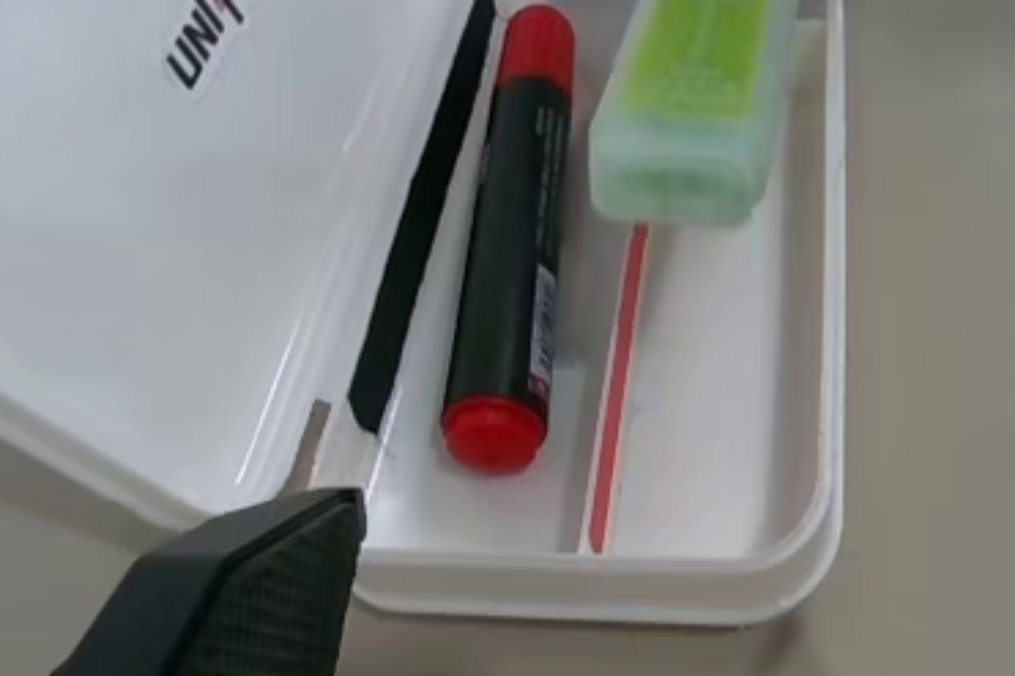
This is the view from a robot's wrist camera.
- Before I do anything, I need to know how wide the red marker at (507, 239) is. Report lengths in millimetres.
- 17 mm
